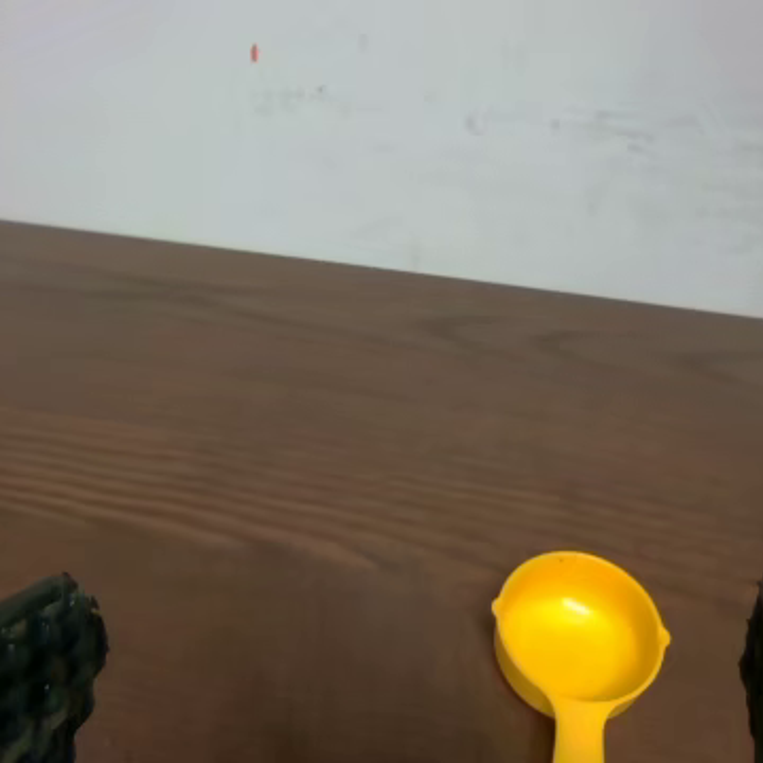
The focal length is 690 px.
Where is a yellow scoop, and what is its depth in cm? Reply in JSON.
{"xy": [581, 636], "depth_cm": 28.9}
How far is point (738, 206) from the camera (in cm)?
56.2
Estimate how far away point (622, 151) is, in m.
0.548
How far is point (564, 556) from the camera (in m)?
0.287
